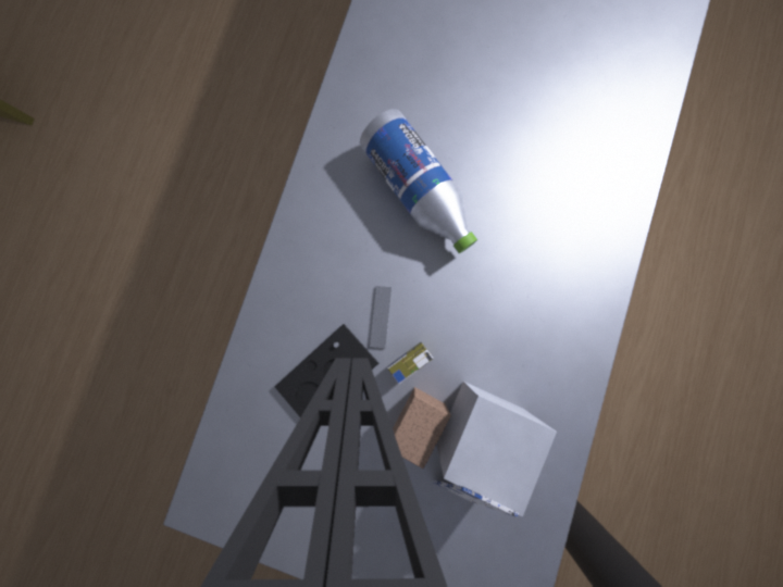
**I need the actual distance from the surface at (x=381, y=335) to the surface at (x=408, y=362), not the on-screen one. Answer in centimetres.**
8

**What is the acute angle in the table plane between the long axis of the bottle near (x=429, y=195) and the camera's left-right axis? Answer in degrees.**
55

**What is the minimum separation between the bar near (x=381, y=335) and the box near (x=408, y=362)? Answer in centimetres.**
2

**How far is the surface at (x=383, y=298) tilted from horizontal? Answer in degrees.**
0

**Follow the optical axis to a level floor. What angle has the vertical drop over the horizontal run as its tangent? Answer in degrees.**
83

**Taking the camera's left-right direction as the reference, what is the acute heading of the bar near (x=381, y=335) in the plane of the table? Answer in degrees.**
84

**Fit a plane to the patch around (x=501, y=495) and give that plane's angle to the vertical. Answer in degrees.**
90

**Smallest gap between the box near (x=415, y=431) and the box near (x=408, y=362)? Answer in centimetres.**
2

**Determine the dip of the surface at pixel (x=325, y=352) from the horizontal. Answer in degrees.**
1

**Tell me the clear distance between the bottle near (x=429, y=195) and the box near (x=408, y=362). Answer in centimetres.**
12

